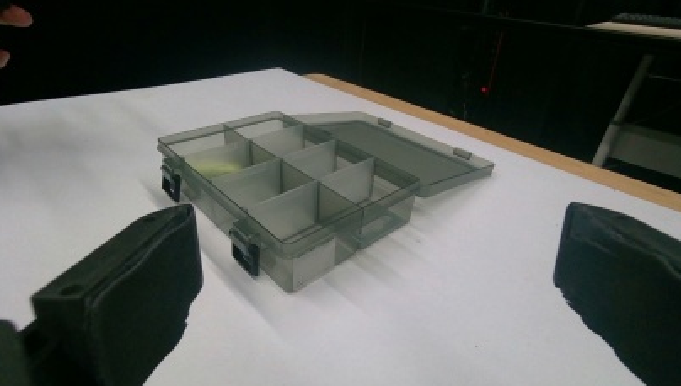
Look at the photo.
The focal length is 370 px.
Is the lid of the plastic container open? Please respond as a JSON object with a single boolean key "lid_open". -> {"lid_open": true}
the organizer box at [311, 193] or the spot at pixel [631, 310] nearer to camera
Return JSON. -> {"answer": "spot at pixel [631, 310]"}
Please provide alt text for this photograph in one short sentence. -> A translucent grey compartment box rests on a white surface between two black gripper fingers.
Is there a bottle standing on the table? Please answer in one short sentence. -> No, there is no bottle on the table.
